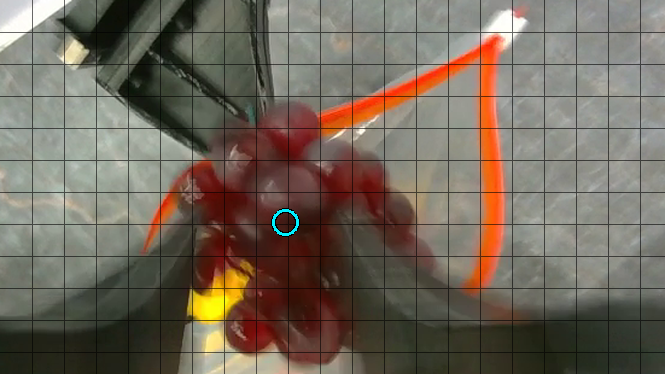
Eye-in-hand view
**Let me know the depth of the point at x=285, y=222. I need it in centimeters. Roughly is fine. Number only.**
14

